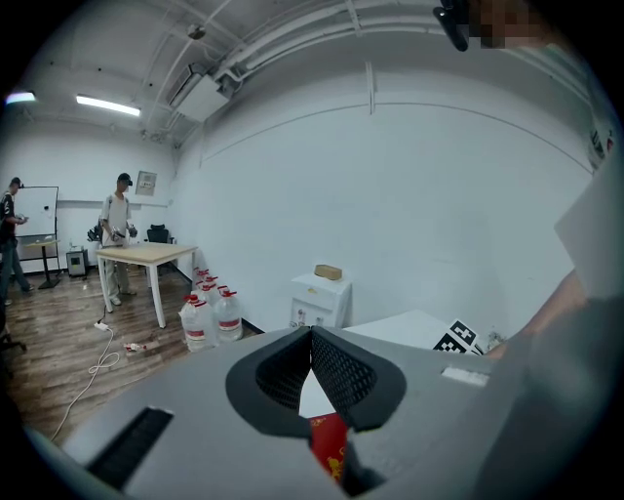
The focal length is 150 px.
How much distance separates the camera from the point at (188,206)? I need it in feet.
7.1
How much distance separates the camera from the point at (235,165)? I need it in feet.
4.9
How much distance separates the camera from the point at (279,222)? I need it in feet.
4.0
How much distance separates the camera from the point at (360,139)? I need it in feet.
2.8
How much distance separates the camera from the point at (181,290)? I need it in feet.
6.7
How much distance separates the camera from the point at (284,292)? I need it in feet.
4.1
The point at (402,158) and the point at (279,222): distance? I need it in feet.
3.3
